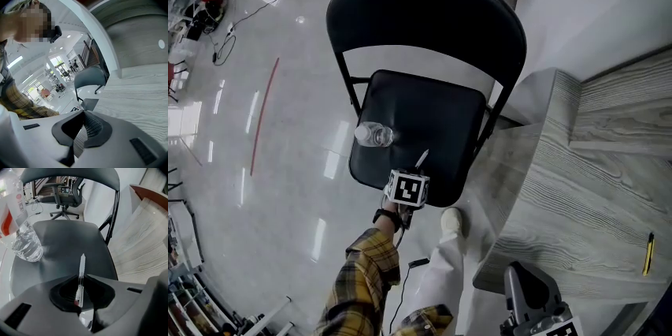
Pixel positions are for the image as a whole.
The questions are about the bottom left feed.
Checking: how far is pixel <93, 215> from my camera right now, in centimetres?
Roughly 55.8 cm
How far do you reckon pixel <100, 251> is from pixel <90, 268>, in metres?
Roughly 0.078 m
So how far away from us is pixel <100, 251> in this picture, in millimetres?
Roughly 183 mm
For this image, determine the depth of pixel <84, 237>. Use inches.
Roughly 7.8 in
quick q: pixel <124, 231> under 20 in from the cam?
Yes
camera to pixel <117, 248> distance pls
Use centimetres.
Roughly 31.8 cm
